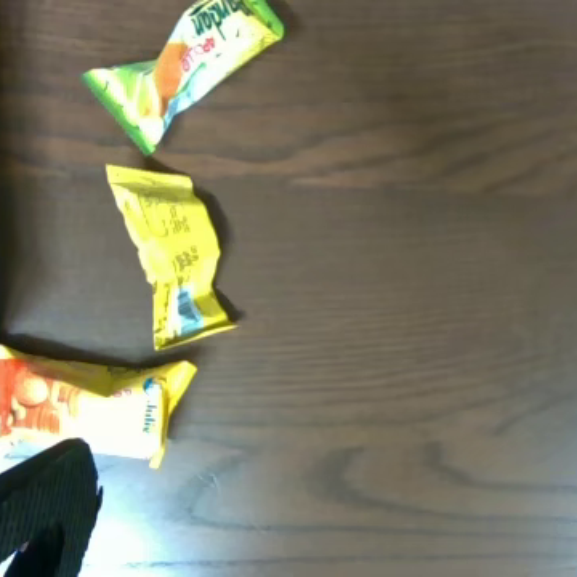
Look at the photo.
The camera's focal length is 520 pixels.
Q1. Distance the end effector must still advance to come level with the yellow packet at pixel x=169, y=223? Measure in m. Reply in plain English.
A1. Moving straight along its axis, the tool tip reaches the level of the yellow packet at pixel x=169, y=223 after 0.221 metres.

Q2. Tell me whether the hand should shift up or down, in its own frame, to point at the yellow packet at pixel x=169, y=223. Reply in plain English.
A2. To aim directly at the yellow packet at pixel x=169, y=223, the end effector must shift, in its own frame, down.

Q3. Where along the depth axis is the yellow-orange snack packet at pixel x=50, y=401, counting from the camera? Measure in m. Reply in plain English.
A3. From the lens, the yellow-orange snack packet at pixel x=50, y=401 is about 0.288 metres away.

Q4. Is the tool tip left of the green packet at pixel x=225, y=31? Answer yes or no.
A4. no

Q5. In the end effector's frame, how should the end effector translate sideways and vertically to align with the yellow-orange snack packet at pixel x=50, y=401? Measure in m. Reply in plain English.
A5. The sideways and vertical offset from the gripper's axis to the yellow-orange snack packet at pixel x=50, y=401 is 0.162 metres to the left and 0.107 metres down.

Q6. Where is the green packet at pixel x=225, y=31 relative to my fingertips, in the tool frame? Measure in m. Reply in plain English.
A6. In the end effector's own frame, reaching the green packet at pixel x=225, y=31 takes a move of 0.072 metres to the left, 0.081 metres up and 0.280 metres forward.

